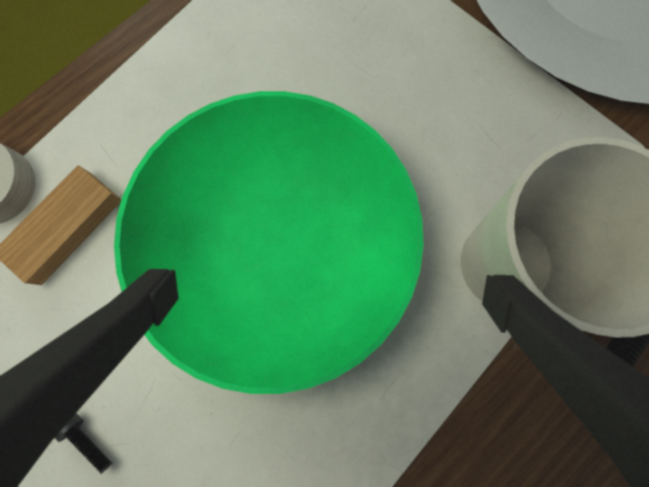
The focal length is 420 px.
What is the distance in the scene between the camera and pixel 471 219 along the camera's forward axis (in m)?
0.26

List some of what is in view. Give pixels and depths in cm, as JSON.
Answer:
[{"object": "cup", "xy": [574, 235], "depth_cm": 23.2}, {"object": "bolt", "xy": [84, 444], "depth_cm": 23.1}, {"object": "bowl", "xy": [272, 240], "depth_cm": 25.8}, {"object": "block", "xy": [57, 226], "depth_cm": 24.8}]

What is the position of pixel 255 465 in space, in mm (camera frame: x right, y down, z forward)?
(-39, 127, 238)

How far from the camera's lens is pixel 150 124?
0.906ft

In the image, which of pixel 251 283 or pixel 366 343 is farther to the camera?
pixel 251 283

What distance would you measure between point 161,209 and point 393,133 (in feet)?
0.50

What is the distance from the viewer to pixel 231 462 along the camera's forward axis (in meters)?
0.24

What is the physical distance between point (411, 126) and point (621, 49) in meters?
0.15

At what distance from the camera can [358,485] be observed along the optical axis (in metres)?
0.24

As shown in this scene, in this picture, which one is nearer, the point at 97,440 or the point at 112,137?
the point at 97,440

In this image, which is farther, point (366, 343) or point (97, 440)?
point (97, 440)

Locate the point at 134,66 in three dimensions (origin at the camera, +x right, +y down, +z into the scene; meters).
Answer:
(-0.129, -0.121, 0.284)

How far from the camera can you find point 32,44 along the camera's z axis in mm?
1023

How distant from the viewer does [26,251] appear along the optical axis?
245 mm

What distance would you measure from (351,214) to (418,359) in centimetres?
9.6

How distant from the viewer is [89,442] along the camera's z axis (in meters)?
0.23

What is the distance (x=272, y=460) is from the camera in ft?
0.78

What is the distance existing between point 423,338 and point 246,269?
0.377 ft
